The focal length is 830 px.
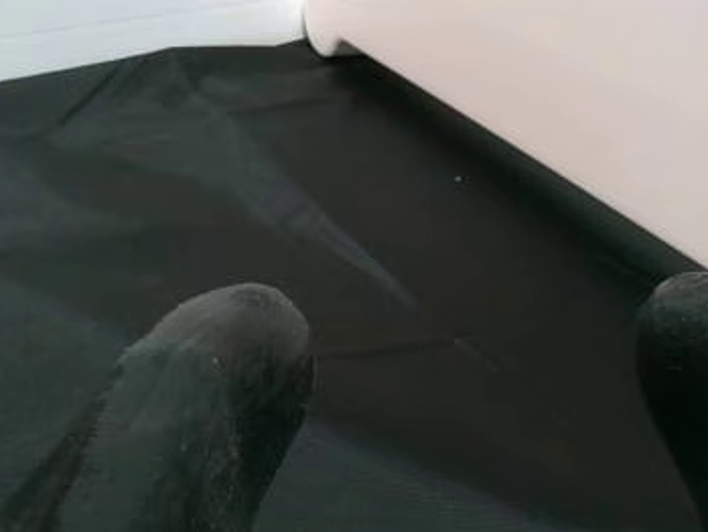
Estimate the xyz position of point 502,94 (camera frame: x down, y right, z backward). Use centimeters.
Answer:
(-8.1, 7.0, -38.6)

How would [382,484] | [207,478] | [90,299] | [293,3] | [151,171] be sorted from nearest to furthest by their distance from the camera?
[207,478] → [382,484] → [90,299] → [151,171] → [293,3]

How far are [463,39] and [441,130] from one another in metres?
0.063

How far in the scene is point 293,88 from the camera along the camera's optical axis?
0.508 metres

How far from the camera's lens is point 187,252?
1.122 feet

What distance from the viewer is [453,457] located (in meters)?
0.241

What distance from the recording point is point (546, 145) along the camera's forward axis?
14.42 inches

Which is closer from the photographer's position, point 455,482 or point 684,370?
point 684,370

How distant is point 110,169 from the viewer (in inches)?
16.31

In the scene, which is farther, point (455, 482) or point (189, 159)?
point (189, 159)

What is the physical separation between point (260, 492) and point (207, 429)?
0.79 inches

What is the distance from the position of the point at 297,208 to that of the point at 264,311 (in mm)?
288

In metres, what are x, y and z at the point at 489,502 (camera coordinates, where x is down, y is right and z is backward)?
(0.065, 0.038, -0.226)

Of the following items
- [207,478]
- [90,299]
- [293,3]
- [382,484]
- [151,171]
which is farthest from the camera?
[293,3]

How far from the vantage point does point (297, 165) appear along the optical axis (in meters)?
0.415

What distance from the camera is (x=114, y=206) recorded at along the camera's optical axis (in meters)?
0.379

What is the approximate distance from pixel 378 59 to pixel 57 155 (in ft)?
0.604

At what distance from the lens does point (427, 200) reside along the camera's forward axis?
0.387 meters

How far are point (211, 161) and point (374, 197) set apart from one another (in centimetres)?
9.0

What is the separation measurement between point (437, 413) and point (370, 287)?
77 mm

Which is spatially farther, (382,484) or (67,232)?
(67,232)

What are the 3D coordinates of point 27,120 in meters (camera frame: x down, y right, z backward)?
(-0.080, -0.179, -0.466)

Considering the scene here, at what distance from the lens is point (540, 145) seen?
37.0cm
